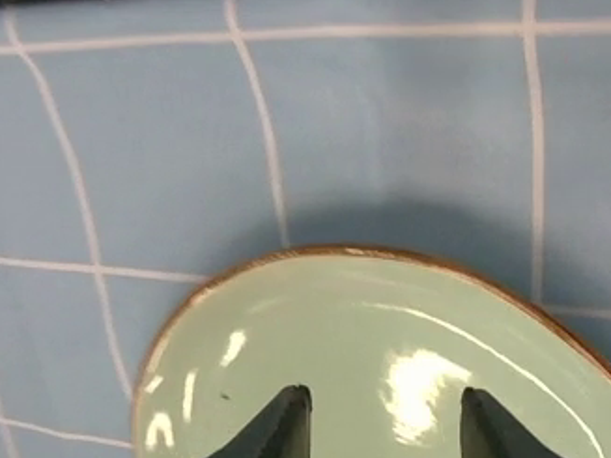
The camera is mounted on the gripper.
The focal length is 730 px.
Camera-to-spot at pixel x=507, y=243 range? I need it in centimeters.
20.6
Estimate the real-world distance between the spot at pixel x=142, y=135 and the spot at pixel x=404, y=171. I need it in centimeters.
9.1
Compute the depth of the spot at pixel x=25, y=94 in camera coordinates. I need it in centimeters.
27.1
